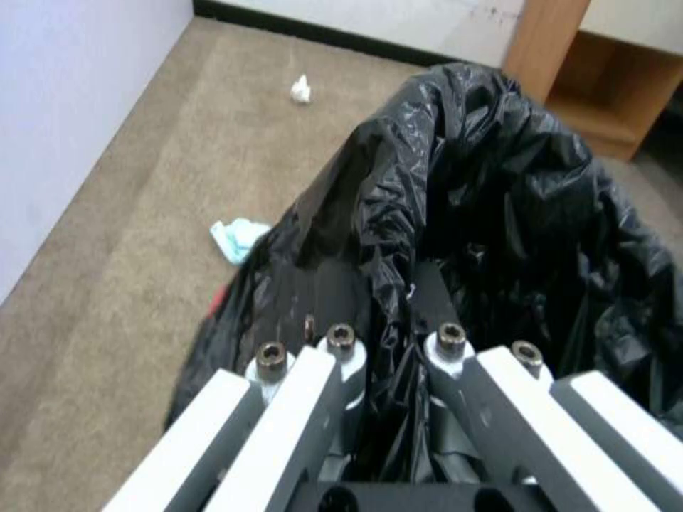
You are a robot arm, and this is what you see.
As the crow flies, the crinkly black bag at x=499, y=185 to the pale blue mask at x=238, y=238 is 56.5 cm.
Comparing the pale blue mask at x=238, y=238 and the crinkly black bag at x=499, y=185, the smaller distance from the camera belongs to the crinkly black bag.
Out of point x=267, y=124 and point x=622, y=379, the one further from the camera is point x=267, y=124.
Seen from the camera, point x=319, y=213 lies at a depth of 14.8 cm.
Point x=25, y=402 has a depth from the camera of 47.7 cm.
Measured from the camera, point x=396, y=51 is 133.6 cm away.
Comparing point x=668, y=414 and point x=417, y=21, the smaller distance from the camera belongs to point x=668, y=414.
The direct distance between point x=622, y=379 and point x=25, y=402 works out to 66.9 cm.
